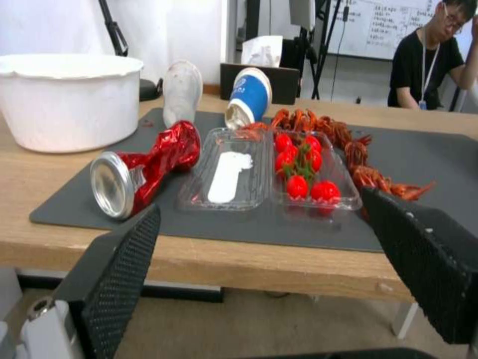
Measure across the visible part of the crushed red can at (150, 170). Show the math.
Physical size ≈ 14.0 cm
Opposite edges: (93, 193), (200, 150)
Apparent size = sqrt((200 - 93)^2 + (193 - 150)^2) = 115 px
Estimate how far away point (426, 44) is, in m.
1.64
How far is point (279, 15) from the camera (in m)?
2.52
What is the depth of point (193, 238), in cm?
25.7
